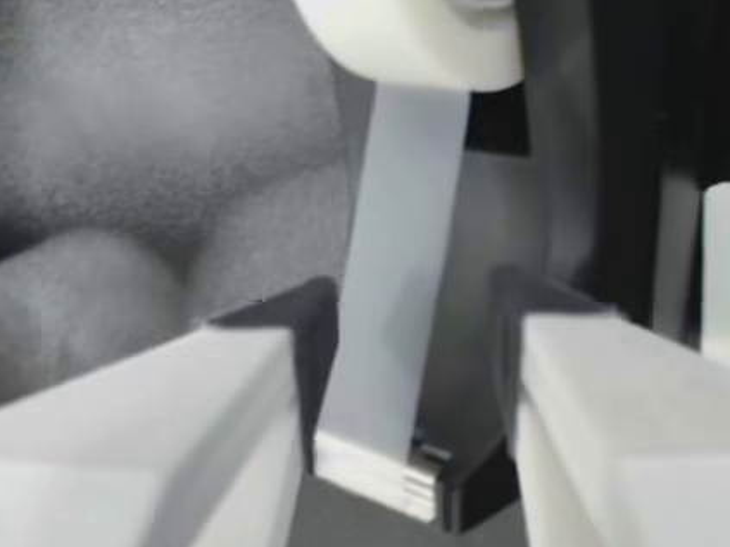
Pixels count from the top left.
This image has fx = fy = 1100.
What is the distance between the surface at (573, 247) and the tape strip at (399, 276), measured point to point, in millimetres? 26
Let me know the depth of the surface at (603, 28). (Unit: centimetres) 15.0
